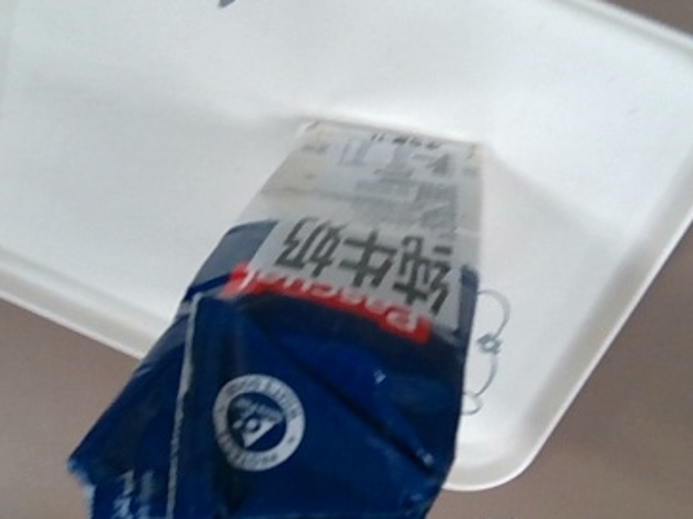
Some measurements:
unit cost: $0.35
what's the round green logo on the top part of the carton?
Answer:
the round logo isn't green, it's white on the blue part of the carton.
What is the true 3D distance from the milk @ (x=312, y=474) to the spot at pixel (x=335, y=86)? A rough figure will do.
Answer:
0.19 m
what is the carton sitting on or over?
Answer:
it's on a white tray.
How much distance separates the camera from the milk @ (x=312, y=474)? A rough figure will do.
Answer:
0.13 m
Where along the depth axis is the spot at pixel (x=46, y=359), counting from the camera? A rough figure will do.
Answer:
0.38 m
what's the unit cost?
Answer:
the unit cost is $0.35.
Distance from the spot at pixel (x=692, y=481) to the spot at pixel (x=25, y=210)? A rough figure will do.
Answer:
0.33 m
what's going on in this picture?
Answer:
a blue and white carton with a red label and large dark chinese characters is seen from above, with a white tray on a brownish surface behind it.
